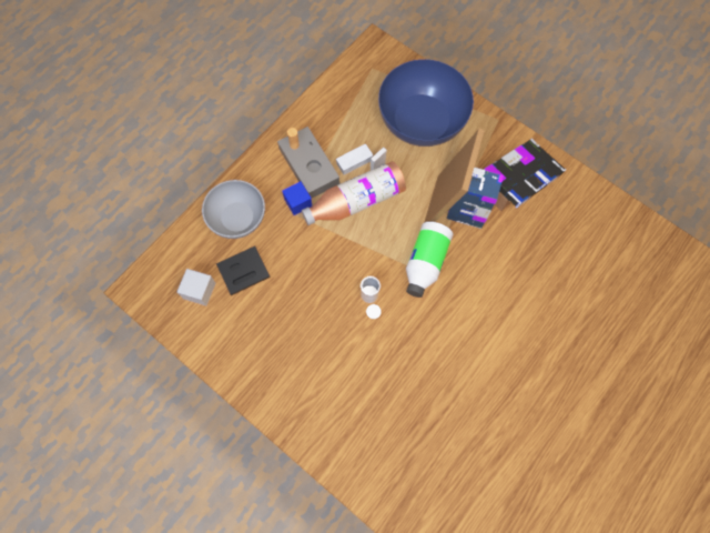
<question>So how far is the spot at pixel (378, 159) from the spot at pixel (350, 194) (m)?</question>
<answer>0.10</answer>
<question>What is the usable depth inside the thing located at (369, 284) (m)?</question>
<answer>0.05</answer>
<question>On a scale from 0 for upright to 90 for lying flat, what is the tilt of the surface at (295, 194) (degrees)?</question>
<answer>90</answer>
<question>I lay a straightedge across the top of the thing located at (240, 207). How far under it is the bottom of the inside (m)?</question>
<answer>0.04</answer>
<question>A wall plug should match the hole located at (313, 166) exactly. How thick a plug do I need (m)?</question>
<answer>0.03</answer>
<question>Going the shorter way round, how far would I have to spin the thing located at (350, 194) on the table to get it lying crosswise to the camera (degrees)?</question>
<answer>26</answer>
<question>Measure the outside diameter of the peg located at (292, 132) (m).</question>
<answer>0.02</answer>
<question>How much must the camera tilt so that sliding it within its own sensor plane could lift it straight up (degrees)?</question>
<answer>71</answer>
